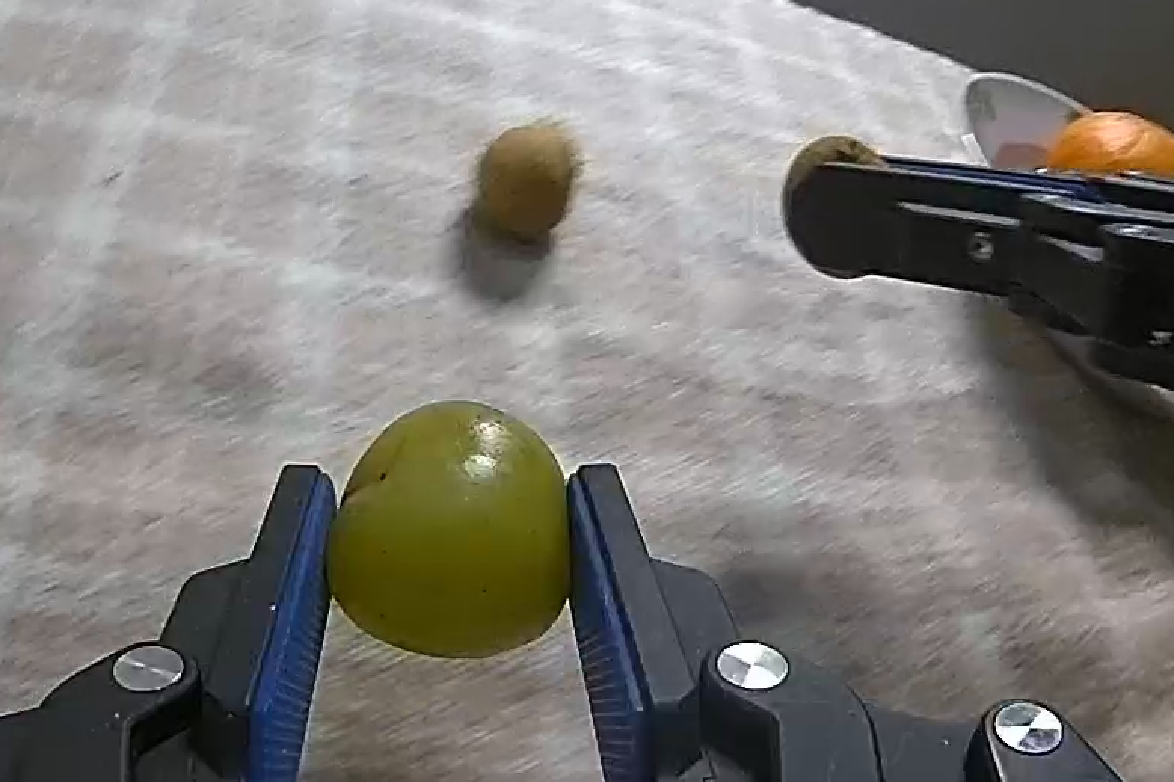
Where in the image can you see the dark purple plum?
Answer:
Not in the image.
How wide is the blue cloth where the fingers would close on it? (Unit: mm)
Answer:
Can't see any blue cloth.
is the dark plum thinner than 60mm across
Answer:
Not in frame.
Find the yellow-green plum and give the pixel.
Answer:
(450,530)
